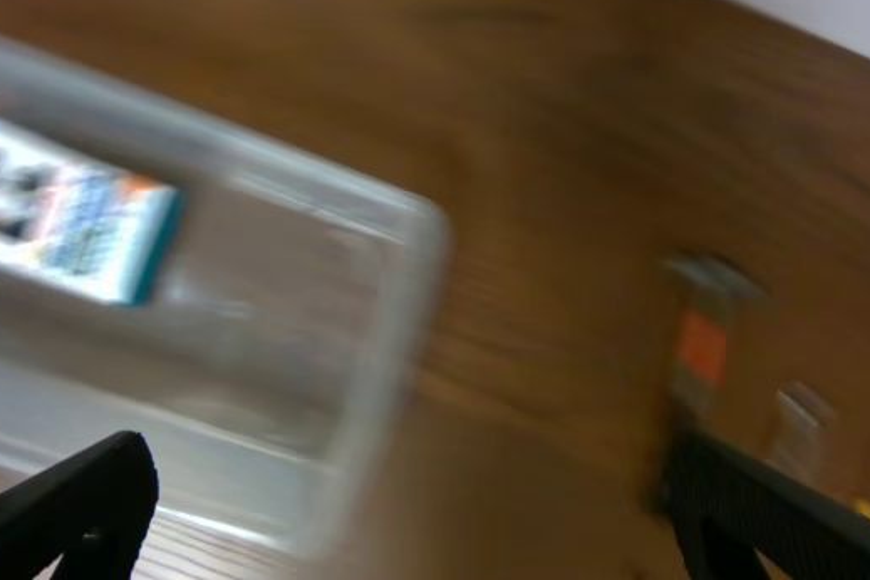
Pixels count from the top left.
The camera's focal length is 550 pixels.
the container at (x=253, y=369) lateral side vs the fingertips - Left.
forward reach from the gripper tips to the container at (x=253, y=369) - 233 mm.
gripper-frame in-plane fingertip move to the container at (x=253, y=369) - 99 mm left; 137 mm down.
